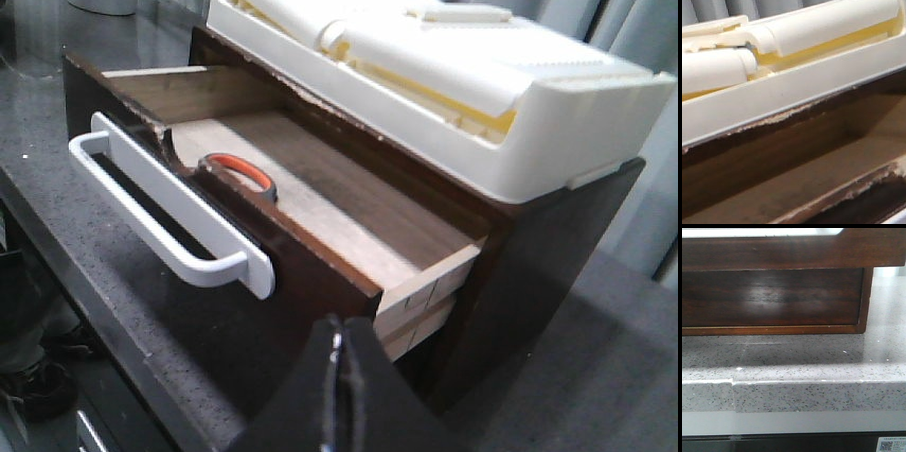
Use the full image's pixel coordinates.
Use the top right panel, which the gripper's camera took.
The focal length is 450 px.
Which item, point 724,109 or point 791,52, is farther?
point 791,52

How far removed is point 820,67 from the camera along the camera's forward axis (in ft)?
1.15

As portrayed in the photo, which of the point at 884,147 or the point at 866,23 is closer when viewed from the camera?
the point at 866,23

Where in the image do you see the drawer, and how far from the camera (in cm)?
[739,216], 36.4 cm

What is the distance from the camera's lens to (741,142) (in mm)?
303

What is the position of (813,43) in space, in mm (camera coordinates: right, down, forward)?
(15, -52, 351)

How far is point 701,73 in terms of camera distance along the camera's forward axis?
295 millimetres

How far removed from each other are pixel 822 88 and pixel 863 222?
157 mm

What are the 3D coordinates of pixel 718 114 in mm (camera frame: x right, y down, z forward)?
(-50, 2, 302)

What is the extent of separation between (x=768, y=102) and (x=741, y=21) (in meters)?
0.10

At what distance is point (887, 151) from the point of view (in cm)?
43.6

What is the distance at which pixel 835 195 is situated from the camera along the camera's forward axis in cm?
20.7

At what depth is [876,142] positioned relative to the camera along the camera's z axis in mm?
466

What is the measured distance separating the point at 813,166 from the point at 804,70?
0.13 metres

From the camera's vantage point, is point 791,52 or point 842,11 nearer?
point 791,52

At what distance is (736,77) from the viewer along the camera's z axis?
0.31 m

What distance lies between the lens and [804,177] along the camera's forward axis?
41.9 cm
